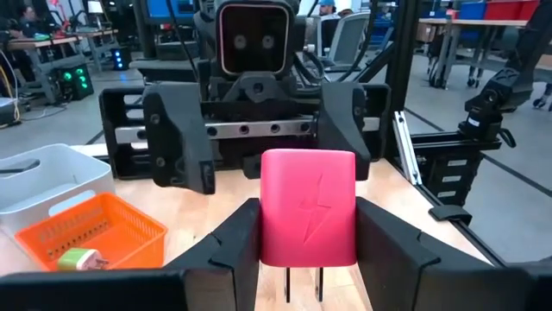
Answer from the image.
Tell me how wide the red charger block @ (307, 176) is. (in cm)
3.1
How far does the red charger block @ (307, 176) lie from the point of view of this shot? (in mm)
95
